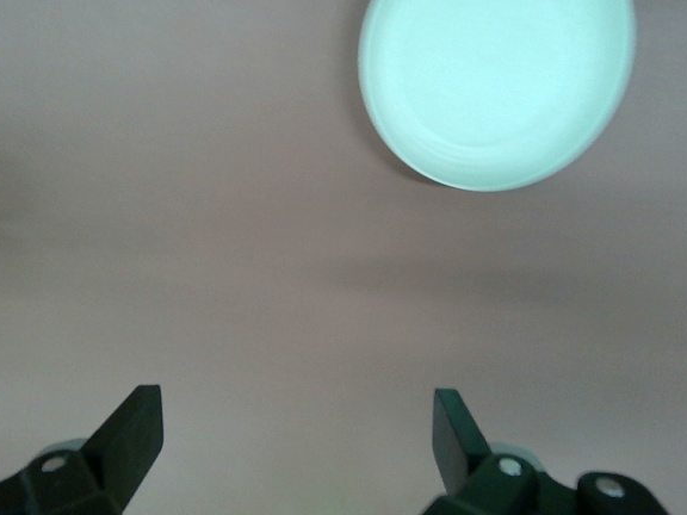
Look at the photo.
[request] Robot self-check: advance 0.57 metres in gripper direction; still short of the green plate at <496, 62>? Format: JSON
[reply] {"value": false}
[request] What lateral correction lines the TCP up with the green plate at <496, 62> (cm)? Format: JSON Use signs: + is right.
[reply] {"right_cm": 16.0}
